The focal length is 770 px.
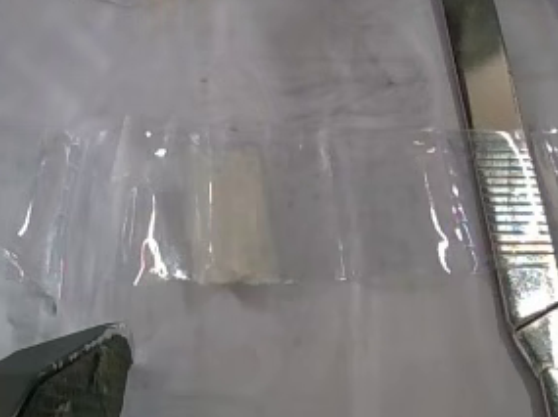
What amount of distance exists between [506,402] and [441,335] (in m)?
0.012

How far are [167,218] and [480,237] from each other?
0.047 m

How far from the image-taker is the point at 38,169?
0.122m

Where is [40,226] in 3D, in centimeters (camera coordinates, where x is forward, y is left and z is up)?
(11.4, 3.4, -0.3)

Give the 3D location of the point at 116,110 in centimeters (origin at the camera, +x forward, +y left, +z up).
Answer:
(13.3, 2.7, 1.6)

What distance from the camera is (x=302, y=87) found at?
0.452ft

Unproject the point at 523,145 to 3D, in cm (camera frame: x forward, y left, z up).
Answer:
(12.6, -4.0, 1.0)

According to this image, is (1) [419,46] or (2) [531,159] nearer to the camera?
(2) [531,159]

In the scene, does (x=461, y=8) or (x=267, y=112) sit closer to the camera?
(x=267, y=112)

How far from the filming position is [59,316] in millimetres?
104

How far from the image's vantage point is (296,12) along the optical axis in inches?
6.01

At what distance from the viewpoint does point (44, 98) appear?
0.442 ft

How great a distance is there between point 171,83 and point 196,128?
13mm

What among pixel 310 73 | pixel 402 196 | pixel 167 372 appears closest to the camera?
pixel 167 372

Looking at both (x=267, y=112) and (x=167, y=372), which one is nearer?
(x=167, y=372)

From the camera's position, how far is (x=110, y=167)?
12.4 centimetres

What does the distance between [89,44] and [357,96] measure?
0.167 feet

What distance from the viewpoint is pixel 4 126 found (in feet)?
0.423

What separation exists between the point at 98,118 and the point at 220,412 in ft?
0.193

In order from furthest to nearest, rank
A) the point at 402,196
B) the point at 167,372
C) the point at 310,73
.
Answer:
the point at 310,73 → the point at 402,196 → the point at 167,372

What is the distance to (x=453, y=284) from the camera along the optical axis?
4.23 inches

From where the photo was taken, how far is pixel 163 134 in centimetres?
12.9

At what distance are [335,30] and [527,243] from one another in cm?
5.9
